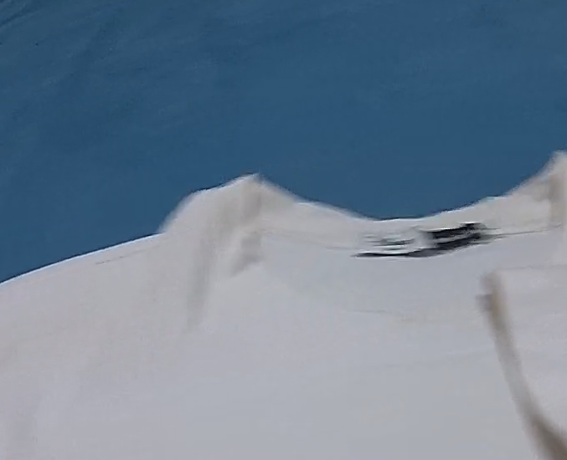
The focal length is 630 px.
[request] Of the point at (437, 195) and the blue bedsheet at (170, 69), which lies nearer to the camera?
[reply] The point at (437, 195)
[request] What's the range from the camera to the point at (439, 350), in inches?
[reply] ~9.4 in
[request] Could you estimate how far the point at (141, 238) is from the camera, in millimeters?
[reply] ~314 mm
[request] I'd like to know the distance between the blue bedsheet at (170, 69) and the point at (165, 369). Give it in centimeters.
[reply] ~31.4 cm
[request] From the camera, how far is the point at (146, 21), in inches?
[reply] ~23.7 in
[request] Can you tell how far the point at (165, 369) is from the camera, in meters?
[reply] ~0.243 m
